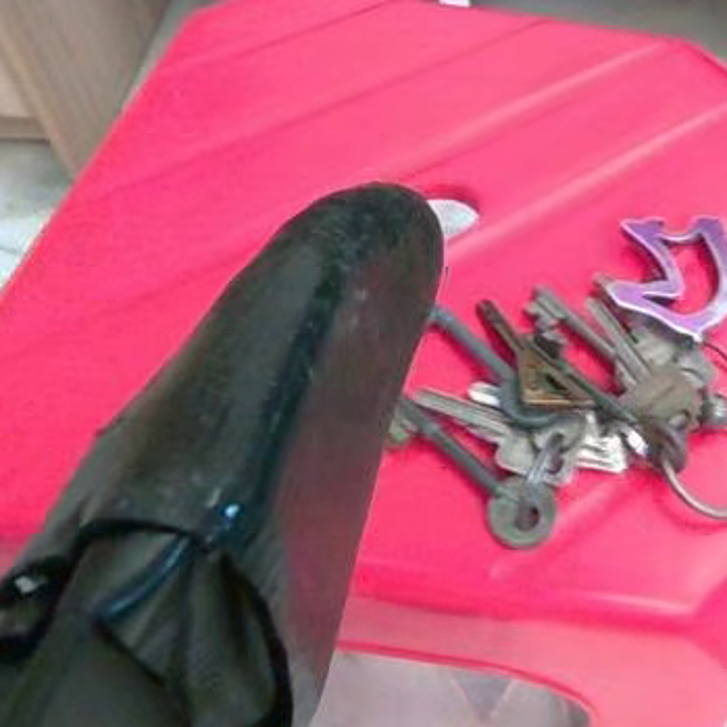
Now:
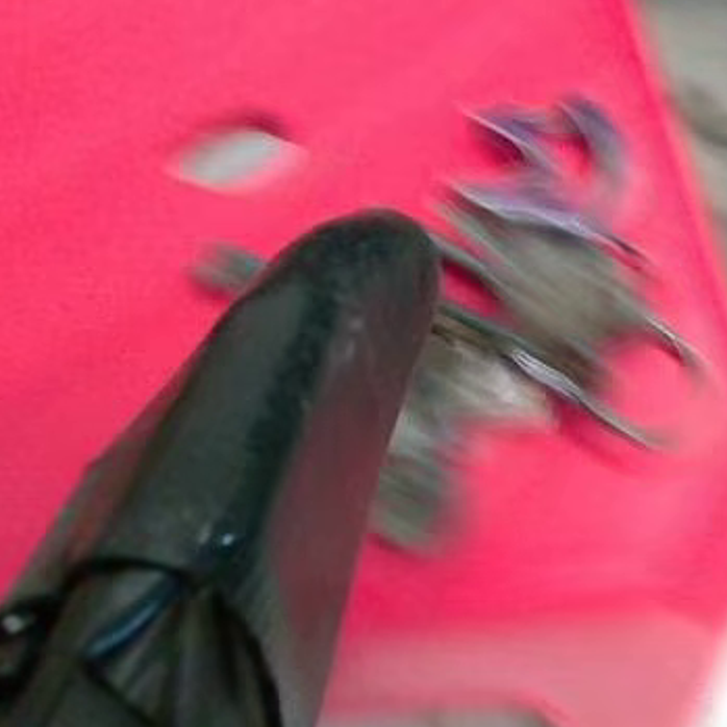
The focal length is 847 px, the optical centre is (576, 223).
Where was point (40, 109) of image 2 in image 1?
[305, 159]
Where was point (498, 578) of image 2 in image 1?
[575, 584]
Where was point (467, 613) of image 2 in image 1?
[548, 604]
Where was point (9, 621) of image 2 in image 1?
on the gripper
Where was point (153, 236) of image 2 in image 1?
hidden
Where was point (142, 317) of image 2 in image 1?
hidden
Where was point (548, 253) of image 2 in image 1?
[659, 345]
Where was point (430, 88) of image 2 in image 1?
[592, 189]
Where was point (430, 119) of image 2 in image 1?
[587, 216]
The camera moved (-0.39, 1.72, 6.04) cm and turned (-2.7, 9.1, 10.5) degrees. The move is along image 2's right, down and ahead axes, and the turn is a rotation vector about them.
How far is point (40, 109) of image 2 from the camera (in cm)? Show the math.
Same point in image 1: (305, 159)
Lens distortion: small
With the camera's turn undone = (305, 159) rotated by (2.7, -9.1, -10.5) degrees = (135, 180)
Shift in x = 135 - 40 = 95 px
Pixels from centre = 135 - 576 = -441 px
Depth = (focal length * move right - pixels from centre * move ahead) / shift = (847 * (-0.39) - (-441) * 6.04) / 95 = (-330.33 - (-2663.64)) / 95 = 2333.31 / 95 = 24.6 cm
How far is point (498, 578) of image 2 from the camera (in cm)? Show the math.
Same point in image 1: (575, 584)
Lens distortion: small
With the camera's turn undone = (575, 584) rotated by (2.7, -9.1, -10.5) degrees = (503, 547)
Shift in y = 547 - 578 = -31 px
Pixels from centre = 547 - 223 = 324 px
Depth = (focal length * move down - pixels from centre * move ahead) / shift = (847 * 1.72 - 324 * 6.04) / (-31) = (1456.84 - 1956.96) / (-31) = -500.12 / (-31) = 16.1 cm
